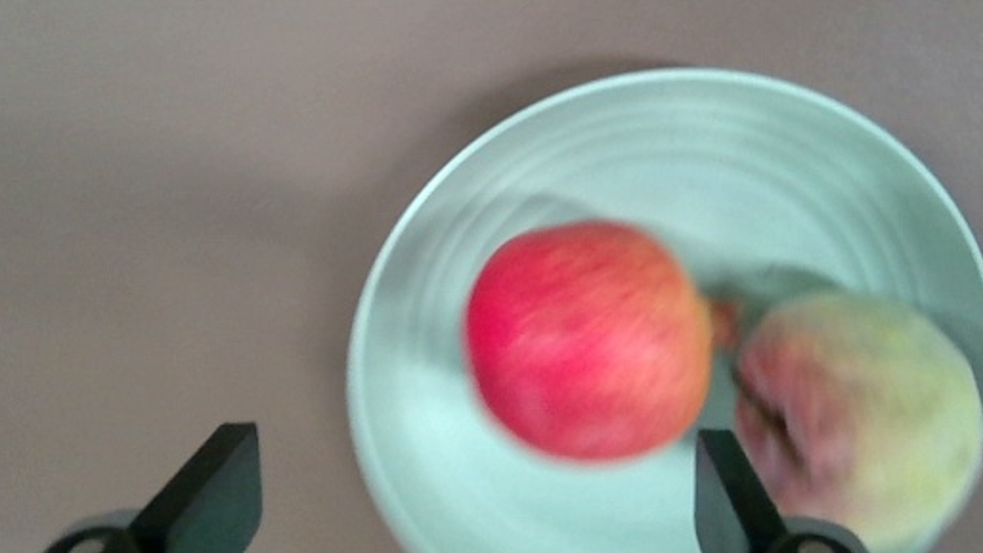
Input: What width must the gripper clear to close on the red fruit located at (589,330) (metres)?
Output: 0.075
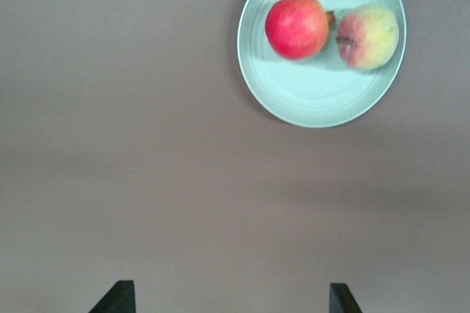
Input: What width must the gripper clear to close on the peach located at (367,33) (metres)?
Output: 0.075
